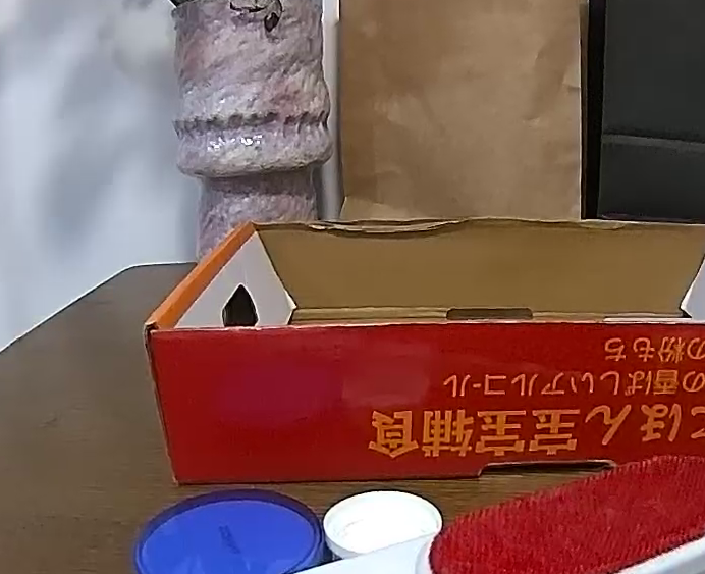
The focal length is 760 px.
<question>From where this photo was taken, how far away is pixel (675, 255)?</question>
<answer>50.2 centimetres.</answer>
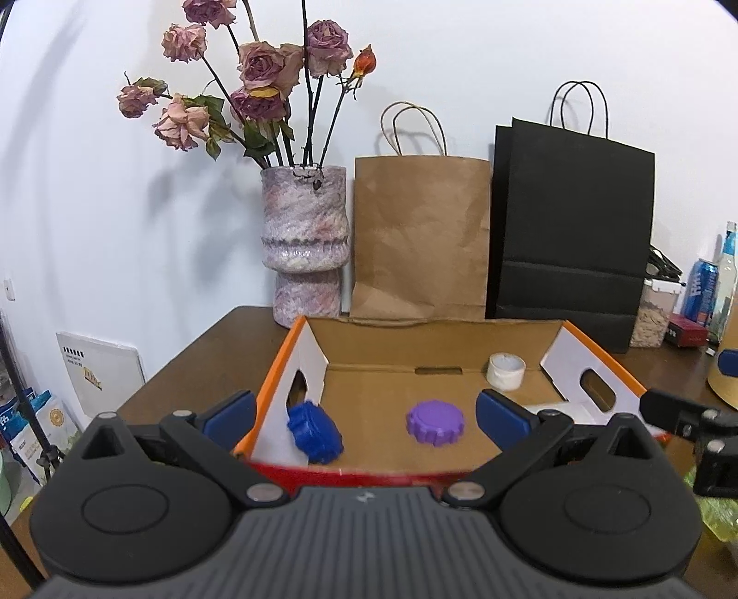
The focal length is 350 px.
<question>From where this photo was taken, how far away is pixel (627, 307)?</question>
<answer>42.7 centimetres.</answer>
